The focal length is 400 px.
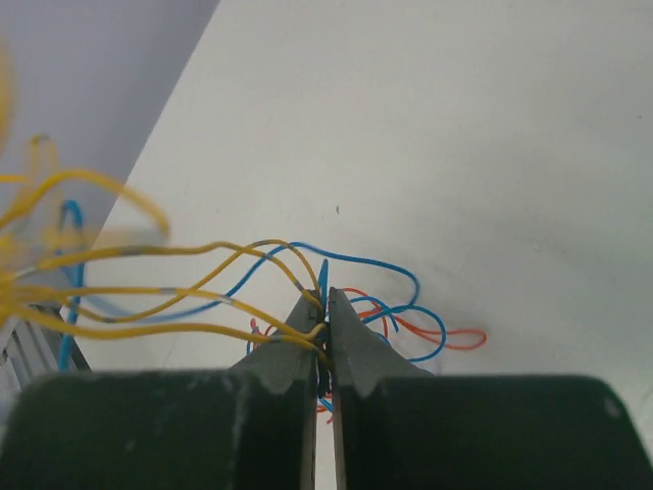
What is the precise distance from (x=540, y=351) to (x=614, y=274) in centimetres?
5.2

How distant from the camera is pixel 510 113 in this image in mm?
238

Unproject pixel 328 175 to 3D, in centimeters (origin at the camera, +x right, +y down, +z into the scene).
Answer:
(0.0, -5.7, 30.2)

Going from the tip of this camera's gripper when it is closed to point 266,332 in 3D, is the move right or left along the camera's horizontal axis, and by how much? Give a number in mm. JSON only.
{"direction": "left", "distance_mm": 44}

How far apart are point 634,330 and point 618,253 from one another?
3.7cm

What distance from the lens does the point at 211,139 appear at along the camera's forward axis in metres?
0.393

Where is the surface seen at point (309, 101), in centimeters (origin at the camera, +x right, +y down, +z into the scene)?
(-1.5, -12.4, 33.1)

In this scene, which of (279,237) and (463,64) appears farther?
(279,237)

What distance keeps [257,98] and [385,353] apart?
0.336 metres

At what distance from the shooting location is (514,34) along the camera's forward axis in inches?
9.76

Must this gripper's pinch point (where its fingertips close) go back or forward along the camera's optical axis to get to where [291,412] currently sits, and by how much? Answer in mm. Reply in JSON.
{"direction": "back", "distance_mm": 104}

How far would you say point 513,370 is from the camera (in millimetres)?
207

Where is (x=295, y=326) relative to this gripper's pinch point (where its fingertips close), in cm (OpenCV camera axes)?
(-0.7, 0.2, -4.4)

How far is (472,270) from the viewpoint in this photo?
22.9 centimetres

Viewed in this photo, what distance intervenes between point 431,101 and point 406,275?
0.393 feet

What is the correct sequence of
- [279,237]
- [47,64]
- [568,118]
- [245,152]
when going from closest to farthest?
[568,118] → [279,237] → [245,152] → [47,64]

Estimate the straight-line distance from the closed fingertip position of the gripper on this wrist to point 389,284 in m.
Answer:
0.113

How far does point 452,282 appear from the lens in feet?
0.768

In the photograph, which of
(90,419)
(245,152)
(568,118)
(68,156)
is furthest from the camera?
(68,156)

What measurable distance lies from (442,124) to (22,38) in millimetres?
433

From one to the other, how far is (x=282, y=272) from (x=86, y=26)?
1.227 ft

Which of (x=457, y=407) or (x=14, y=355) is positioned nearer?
(x=457, y=407)

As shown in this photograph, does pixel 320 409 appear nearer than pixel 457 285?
No

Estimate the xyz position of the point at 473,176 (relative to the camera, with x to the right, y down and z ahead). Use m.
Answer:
(0.089, -0.045, 0.241)

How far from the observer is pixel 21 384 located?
0.479 m

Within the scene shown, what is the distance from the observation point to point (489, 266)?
8.85 inches

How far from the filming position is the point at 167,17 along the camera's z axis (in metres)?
0.488
